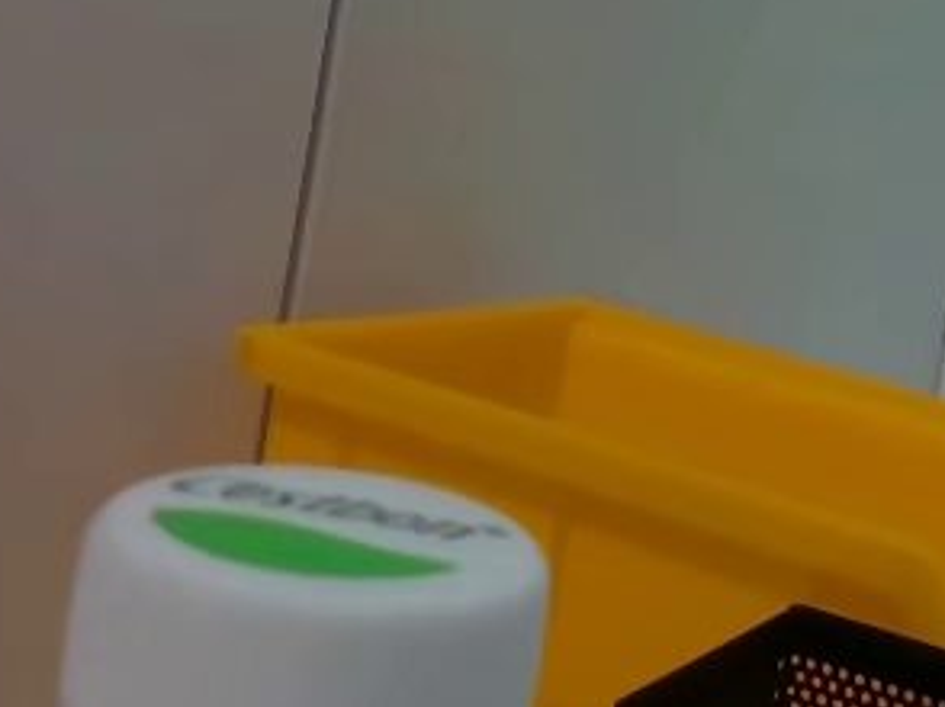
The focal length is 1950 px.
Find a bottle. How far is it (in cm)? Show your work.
Pixel: (300, 673)
Edges: (65, 658), (538, 658)
Size in pixels = 538 - 65 = 473 px
Real size ≈ 3.1 cm
Distance from the camera = focal length * real size / size in pixels = 1950 * 3.1 / 473 = 12.8 cm
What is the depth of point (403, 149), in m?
0.539
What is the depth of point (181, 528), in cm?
13.2
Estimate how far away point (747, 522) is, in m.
0.391
